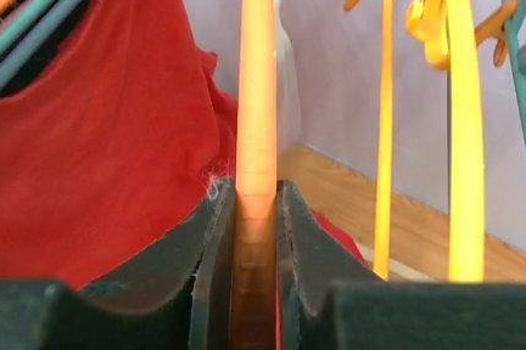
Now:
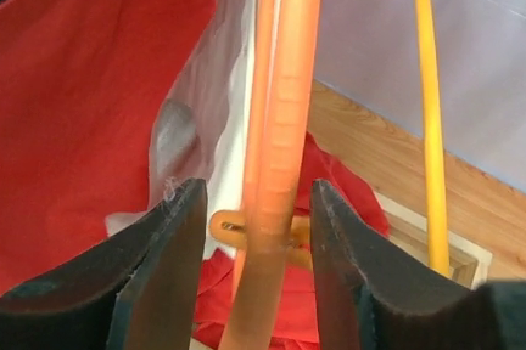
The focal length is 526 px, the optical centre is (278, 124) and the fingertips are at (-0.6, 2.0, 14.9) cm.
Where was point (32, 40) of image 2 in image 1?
[45, 118]
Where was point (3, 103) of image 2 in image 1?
[18, 169]
